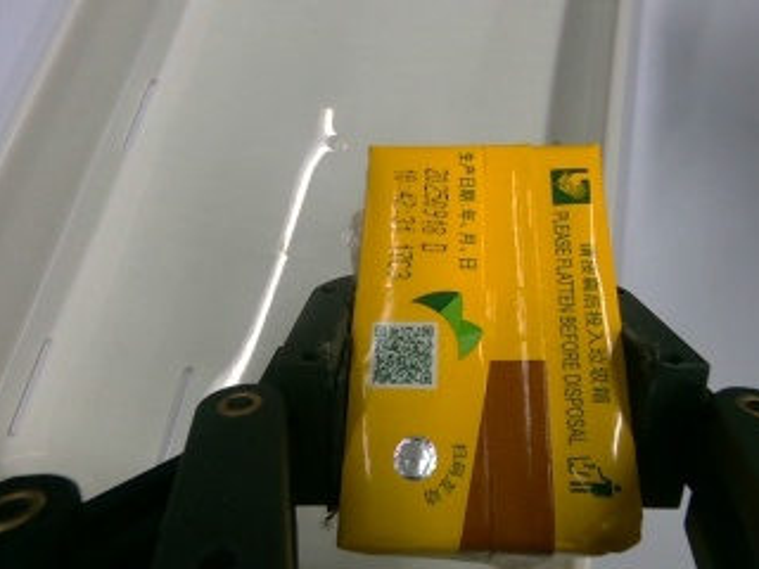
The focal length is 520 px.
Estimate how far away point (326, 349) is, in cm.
7.5
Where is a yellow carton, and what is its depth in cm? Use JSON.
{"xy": [489, 468], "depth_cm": 7.3}
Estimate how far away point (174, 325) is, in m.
0.189
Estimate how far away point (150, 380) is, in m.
0.183
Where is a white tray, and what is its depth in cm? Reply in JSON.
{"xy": [98, 292], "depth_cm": 19.3}
